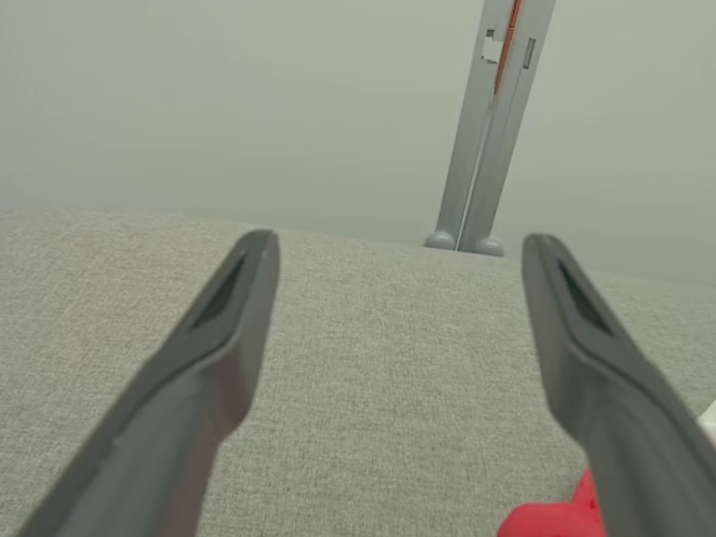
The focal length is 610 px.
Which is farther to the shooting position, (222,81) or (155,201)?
(155,201)

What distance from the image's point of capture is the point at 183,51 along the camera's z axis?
27.50 inches

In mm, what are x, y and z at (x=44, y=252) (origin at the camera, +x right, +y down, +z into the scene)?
(-208, -11, 408)

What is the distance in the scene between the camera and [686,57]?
68.0 cm

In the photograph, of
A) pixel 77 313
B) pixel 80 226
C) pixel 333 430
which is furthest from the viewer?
pixel 80 226

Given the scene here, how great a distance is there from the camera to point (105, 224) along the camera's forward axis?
0.456 meters

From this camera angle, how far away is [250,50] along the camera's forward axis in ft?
2.283

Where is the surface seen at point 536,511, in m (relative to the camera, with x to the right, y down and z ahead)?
(0.063, 0.085, 0.218)

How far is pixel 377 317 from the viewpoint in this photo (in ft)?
1.238

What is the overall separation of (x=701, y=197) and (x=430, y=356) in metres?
0.596

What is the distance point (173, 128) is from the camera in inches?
29.33

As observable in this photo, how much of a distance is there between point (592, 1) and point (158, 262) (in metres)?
0.554

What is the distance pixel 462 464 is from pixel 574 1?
1.883ft

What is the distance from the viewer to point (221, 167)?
2.519 feet

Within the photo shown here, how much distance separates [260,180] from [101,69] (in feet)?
0.747

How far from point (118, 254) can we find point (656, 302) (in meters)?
0.394

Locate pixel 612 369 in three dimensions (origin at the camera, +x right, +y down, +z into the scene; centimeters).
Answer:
(3.2, 1.3, 7.7)

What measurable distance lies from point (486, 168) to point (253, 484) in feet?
1.904

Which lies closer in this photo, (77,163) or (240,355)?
(240,355)

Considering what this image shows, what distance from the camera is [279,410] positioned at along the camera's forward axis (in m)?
0.301

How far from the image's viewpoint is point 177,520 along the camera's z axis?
71 mm

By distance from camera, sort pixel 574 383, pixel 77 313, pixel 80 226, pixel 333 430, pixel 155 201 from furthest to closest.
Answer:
pixel 155 201 → pixel 80 226 → pixel 77 313 → pixel 333 430 → pixel 574 383

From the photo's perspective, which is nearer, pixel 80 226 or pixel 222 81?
pixel 80 226
